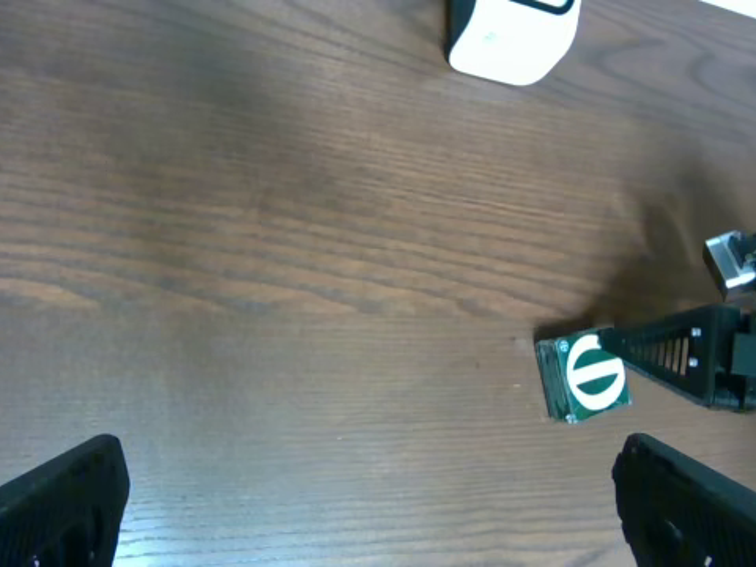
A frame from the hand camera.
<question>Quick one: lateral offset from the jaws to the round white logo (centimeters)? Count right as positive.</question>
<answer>+16.5</answer>
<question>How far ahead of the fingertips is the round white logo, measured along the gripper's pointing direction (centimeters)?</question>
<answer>24.4</answer>
